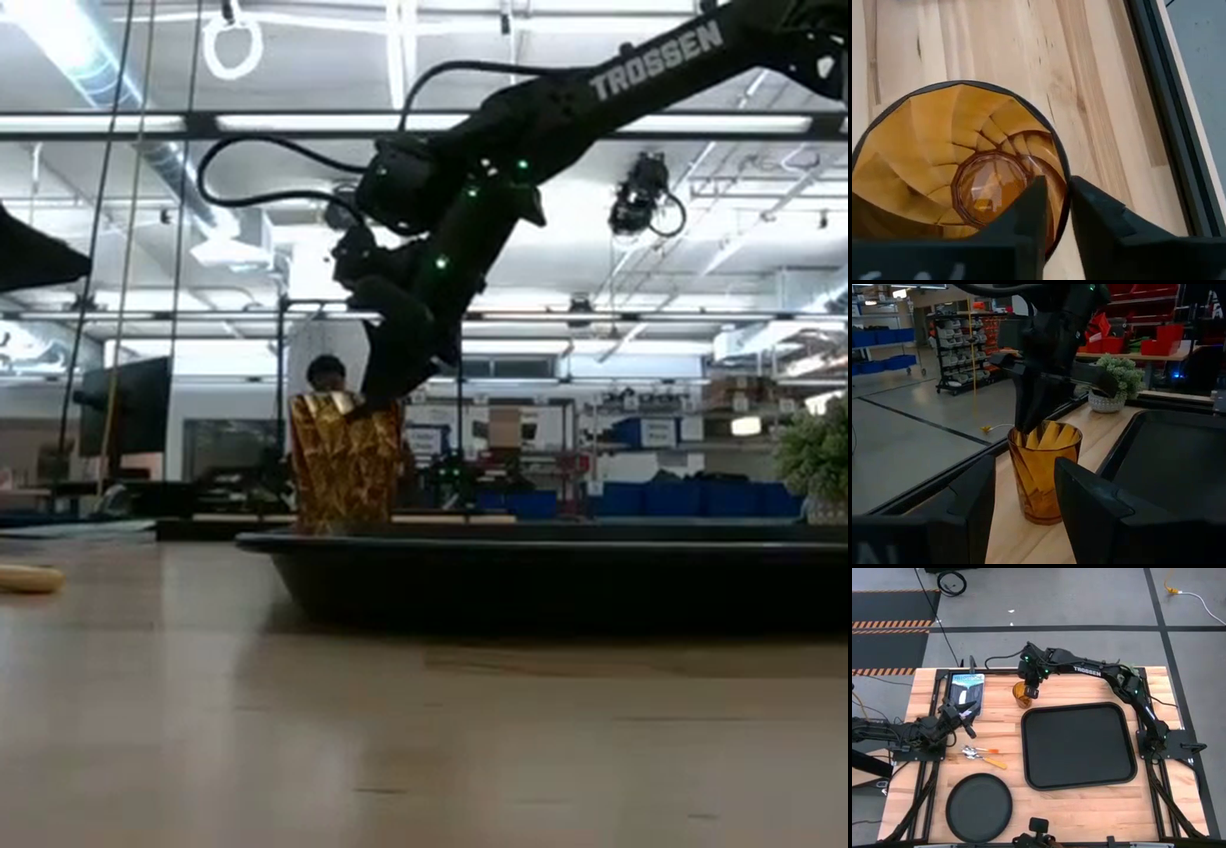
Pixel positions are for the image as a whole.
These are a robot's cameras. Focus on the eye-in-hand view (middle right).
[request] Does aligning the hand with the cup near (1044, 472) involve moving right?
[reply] Yep
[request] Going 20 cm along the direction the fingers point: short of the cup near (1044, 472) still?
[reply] Nope
